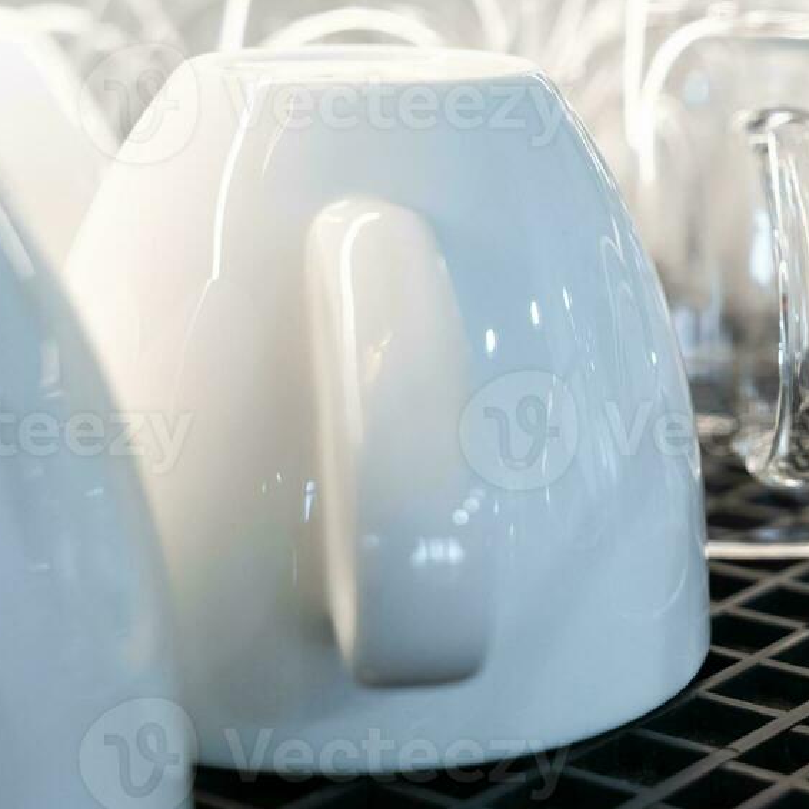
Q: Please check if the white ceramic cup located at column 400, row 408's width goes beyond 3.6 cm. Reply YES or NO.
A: YES
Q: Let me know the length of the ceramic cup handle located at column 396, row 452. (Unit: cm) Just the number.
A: 5.2
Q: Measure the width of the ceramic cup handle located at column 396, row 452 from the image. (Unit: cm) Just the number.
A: 1.5
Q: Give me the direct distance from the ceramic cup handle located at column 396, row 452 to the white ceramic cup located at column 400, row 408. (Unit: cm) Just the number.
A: 0.5
